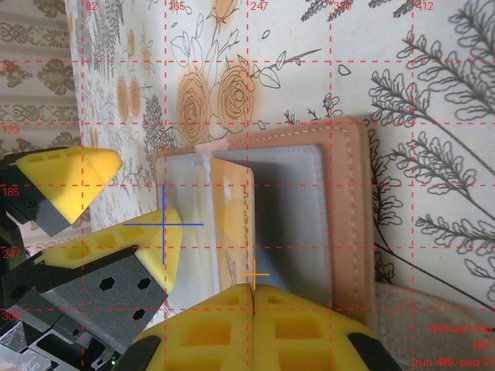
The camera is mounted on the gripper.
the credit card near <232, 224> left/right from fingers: 0.7 centimeters to the left.
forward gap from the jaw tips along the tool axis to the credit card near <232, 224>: 2.2 centimeters.
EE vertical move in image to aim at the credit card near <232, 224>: Up.
